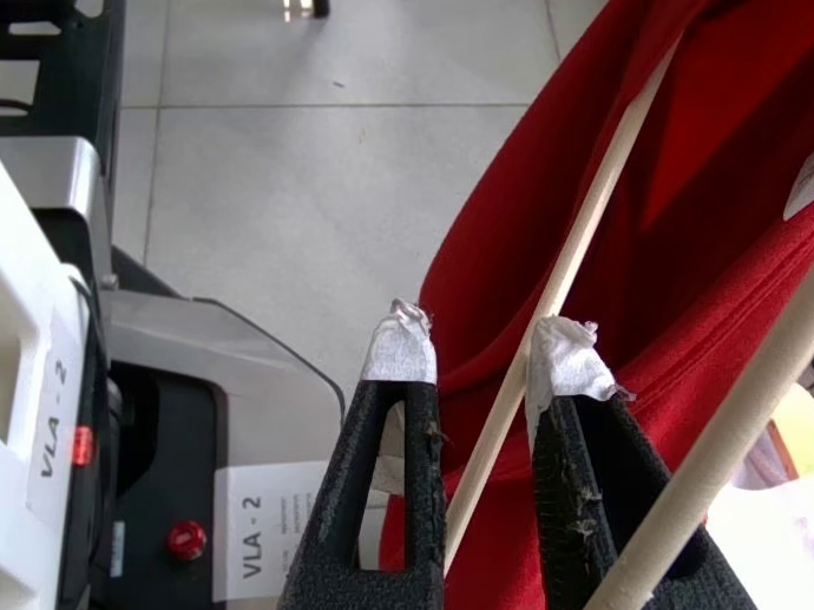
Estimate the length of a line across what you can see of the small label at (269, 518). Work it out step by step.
Real size ≈ 9.9 cm
Opposite edges: (268, 596), (270, 465)
Size in pixels = √((270 − 268)² + (596 − 465)²) = 131 px
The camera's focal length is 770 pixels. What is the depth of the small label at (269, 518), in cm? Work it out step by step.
Depth = focal length × real size ÷ size in pixels = 770 × 9.9 ÷ 131 = 58.2 cm
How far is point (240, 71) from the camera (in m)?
1.165
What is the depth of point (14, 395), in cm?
34.9
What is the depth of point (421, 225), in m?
1.046
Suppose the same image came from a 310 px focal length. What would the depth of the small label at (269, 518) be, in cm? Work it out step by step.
Depth = focal length × real size ÷ size in pixels = 310 × 9.9 ÷ 131 = 23.4 cm
